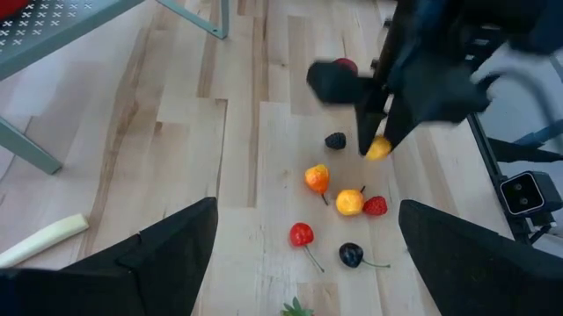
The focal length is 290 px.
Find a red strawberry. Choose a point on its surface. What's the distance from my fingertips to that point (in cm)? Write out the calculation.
Where the fingertips would meet: pixel (310, 210), depth: about 11.0 cm
Red strawberry: pixel (374, 207), depth: about 32.5 cm
Forward = object depth - fingertip depth = 32.5 - 11.0 = 21.5 cm
Right of the fingertips: about 9.3 cm
Down from the fingertips: about 3.5 cm
Straight-line distance = sqrt(forward^2 + right^2 + down^2) = sqrt(21.5^2 + 9.3^2 + 3.5^2) = 23.7 cm
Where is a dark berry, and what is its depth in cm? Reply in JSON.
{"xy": [335, 141], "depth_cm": 36.2}
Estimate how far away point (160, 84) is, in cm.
38.8
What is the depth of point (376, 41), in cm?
49.2
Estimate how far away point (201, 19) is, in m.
0.458
